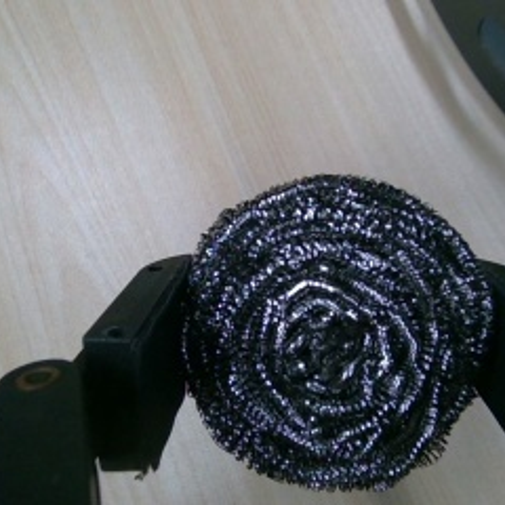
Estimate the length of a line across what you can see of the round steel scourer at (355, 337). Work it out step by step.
Physical span ≈ 4.7 cm
Opposite edges: (191, 296), (475, 367)
Apparent span = √((475 − 191)² + (367 − 296)²) = 293 px
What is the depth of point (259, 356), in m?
0.069
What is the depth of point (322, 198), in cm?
7.1
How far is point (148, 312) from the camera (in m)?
0.069
